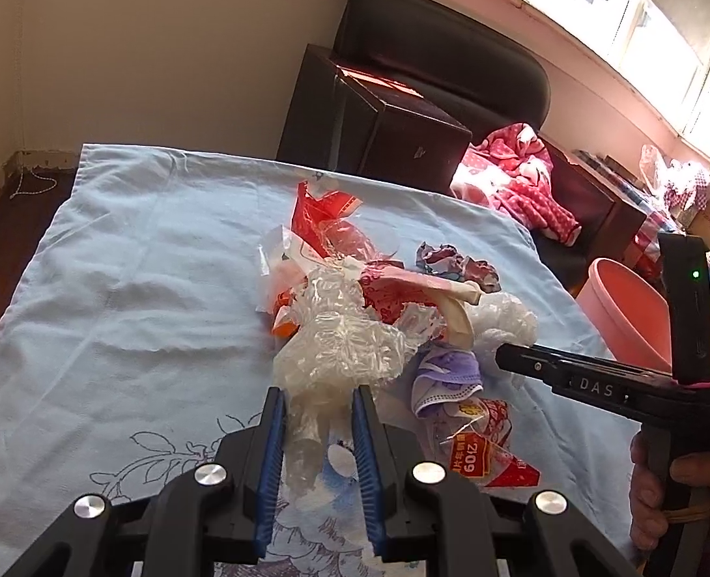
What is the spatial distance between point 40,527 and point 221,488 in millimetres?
131

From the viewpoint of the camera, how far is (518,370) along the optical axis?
255 mm

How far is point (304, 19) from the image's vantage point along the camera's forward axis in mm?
1032

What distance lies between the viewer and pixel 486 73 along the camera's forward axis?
3.726 ft

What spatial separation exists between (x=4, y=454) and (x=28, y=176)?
1400 mm

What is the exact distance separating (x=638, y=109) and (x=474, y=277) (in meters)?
2.05

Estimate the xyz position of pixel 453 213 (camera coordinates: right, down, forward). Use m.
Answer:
(0.123, -0.092, 0.481)

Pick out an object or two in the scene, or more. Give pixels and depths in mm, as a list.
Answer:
- bubble wrap [334, 342]: 136 mm

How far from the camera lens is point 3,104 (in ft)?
2.57

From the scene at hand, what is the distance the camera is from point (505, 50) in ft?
3.71

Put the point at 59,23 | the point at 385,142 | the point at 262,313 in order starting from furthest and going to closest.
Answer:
1. the point at 59,23
2. the point at 385,142
3. the point at 262,313

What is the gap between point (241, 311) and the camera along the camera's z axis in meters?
0.26

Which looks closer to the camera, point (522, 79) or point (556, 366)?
point (556, 366)

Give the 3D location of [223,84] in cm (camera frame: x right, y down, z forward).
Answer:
(-40.7, -65.5, 111.5)

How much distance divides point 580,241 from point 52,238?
3.828 feet

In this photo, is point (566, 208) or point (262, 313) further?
point (566, 208)

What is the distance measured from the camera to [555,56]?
1287 mm

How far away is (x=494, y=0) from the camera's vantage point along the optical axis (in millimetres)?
1079
